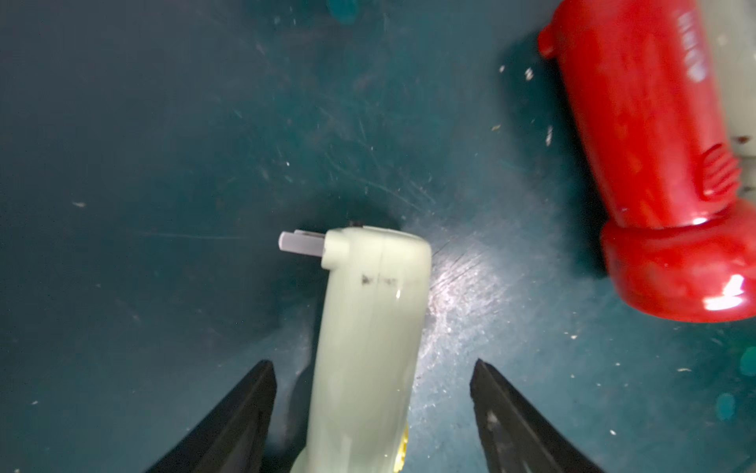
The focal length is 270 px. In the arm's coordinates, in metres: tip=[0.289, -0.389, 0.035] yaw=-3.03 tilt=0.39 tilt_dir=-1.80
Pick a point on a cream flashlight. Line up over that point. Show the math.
Cream flashlight: at (368, 327)
Spot straight below the gripper: (374, 378)
Error right in the picture ≈ -0.002 m
Error up in the picture ≈ 0.021 m
Picture right, in the arm's axes = (cos(yaw), sin(yaw)) = (cos(-3.03), sin(-3.03)) = (-0.994, -0.111)
Picture up, in the arm's axes = (-sin(yaw), cos(yaw)) = (0.111, -0.994)
Move = error right × picture right + error up × picture up = -0.002 × (-0.994, -0.111) + 0.021 × (0.111, -0.994) = (0.004, -0.021) m
Goal = tip + move = (0.289, -0.389) + (0.004, -0.021) = (0.293, -0.410) m
Length of the move = √(0.004² + (-0.021)²) = 0.021 m
Lined up before moving (within 0.02 m)? 0.021 ≥ 0.02, so no
